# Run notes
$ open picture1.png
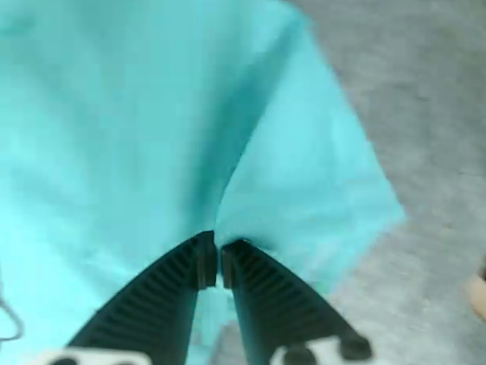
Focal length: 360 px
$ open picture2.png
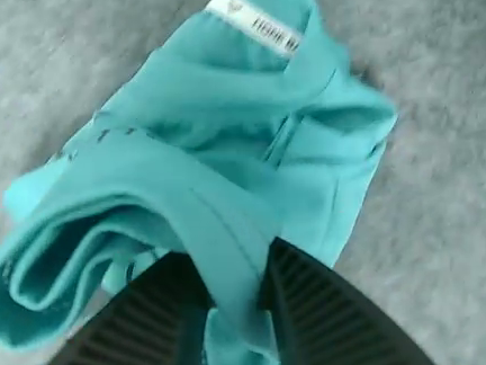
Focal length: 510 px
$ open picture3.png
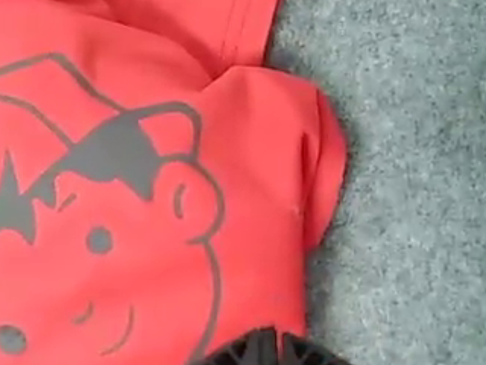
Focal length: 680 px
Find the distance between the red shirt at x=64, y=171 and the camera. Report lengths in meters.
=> 0.227 metres
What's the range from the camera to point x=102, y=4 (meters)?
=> 0.261 metres
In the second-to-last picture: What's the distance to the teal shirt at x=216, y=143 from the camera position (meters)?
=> 0.188 metres
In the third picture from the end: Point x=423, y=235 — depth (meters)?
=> 0.159 metres
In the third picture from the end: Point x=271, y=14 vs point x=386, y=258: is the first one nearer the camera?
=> yes
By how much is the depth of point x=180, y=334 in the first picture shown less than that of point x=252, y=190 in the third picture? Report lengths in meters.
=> 0.128 metres
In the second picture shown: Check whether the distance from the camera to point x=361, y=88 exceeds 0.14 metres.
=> yes
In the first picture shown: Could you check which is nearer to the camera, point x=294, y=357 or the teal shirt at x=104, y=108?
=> point x=294, y=357
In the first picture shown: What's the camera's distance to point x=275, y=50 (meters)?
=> 0.124 metres
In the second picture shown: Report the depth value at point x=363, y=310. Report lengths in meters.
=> 0.097 metres
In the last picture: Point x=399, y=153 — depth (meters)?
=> 0.256 metres
